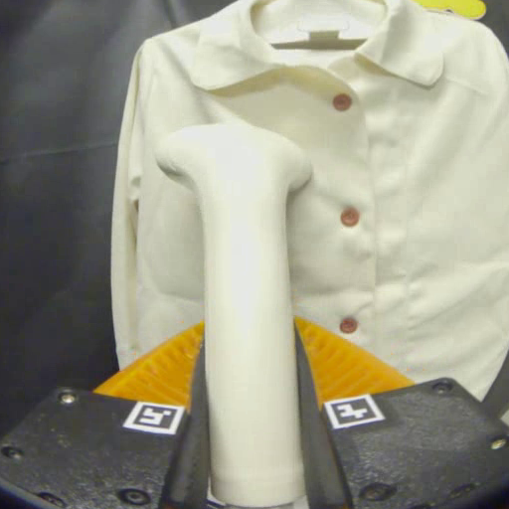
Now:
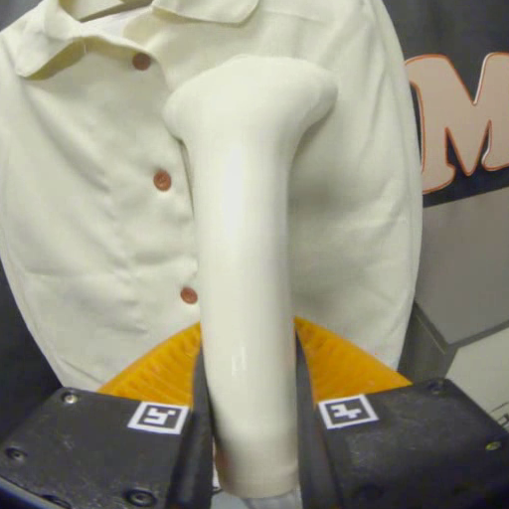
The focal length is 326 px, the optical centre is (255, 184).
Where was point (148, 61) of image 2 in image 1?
[349, 103]
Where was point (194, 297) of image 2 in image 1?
[352, 330]
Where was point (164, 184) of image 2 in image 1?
[351, 221]
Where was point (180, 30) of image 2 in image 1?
[378, 80]
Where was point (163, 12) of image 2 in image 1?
[366, 60]
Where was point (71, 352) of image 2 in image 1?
hidden
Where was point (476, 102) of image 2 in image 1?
out of view
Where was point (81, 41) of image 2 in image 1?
[281, 68]
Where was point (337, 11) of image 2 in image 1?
[497, 89]
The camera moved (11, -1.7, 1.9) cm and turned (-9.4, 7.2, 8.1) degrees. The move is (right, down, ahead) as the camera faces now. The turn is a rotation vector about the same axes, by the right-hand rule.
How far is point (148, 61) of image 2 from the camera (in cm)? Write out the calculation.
Same point in image 1: (349, 103)
Lens distortion: too large to triangulate
Depth by eye ≈ 21.4 cm
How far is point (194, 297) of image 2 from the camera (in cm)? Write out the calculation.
Same point in image 1: (352, 330)
Lens distortion: too large to triangulate
Depth by eye ≈ 23.7 cm
